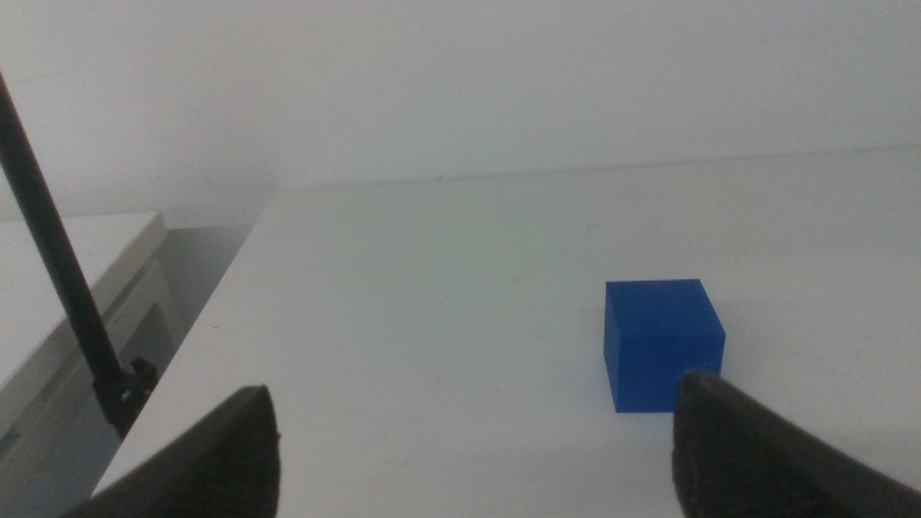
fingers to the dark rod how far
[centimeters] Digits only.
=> 38.0
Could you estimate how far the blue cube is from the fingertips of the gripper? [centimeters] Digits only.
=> 21.2
